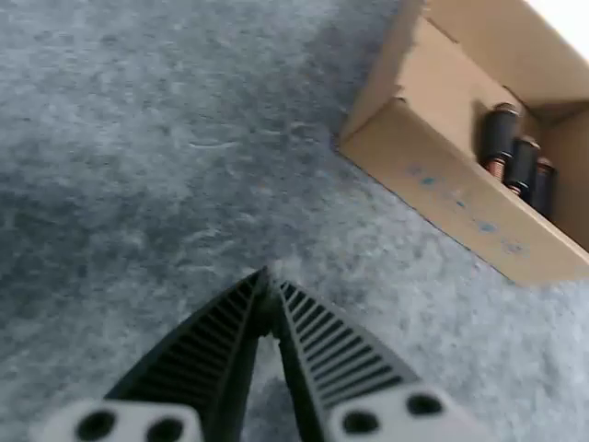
distance from camera to the box at (451, 184) (cm):
21.0
the point at (402, 282) depth estimate (cm):
21.8
the point at (358, 391) z distance from camera (cm):
8.2
depth reading for the point at (574, 167) (cm):
28.2
which nearer the point at (212, 410) or the point at (546, 134):
point at (212, 410)
